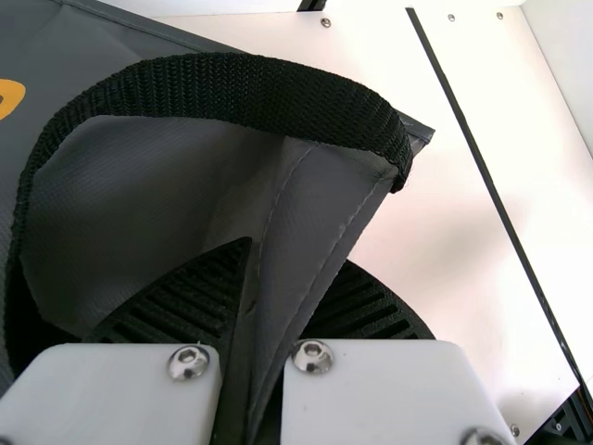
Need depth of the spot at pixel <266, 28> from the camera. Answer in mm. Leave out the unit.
430
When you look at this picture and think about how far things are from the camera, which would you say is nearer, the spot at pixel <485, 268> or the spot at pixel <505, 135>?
spot at pixel <485, 268>
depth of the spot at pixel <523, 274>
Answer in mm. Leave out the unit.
500
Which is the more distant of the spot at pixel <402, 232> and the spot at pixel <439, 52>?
spot at pixel <439, 52>
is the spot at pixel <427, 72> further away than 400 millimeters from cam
Yes
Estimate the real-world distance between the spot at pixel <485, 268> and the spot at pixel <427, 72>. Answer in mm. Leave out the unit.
289
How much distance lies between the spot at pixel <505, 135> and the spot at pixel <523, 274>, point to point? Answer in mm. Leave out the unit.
218
